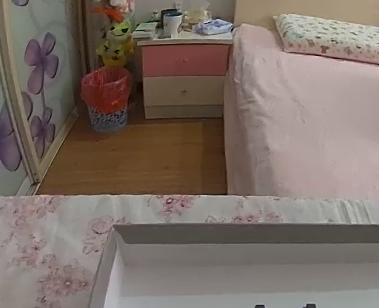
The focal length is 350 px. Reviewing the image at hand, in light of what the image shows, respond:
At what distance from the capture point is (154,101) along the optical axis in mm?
1869

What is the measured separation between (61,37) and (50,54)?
0.165m

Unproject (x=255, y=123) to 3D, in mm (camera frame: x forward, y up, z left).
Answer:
(1022, 91, -190)

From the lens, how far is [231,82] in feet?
4.964

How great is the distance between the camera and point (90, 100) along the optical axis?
1.758 m

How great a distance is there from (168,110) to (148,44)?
1.242 feet

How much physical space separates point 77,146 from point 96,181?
330mm

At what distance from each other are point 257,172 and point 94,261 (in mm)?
669

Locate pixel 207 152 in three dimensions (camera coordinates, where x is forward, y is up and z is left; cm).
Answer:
(164.7, 0.6, -8.4)

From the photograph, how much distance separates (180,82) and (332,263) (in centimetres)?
166.9

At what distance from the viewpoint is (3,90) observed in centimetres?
124.2

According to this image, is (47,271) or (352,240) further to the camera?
(47,271)

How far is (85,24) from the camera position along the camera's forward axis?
193.4cm

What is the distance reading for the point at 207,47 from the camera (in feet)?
5.544

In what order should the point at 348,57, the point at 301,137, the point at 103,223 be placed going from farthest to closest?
the point at 348,57 → the point at 301,137 → the point at 103,223

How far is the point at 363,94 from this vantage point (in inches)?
46.85

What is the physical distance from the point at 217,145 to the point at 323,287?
1.512 metres

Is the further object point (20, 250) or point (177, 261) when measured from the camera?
point (20, 250)

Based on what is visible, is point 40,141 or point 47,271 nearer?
point 47,271

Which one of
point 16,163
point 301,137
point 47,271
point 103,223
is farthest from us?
point 16,163

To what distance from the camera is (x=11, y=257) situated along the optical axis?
0.226 metres

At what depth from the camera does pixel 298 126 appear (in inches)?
38.45

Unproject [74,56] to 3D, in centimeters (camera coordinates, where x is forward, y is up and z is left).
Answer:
(191.6, 58.1, 68.6)
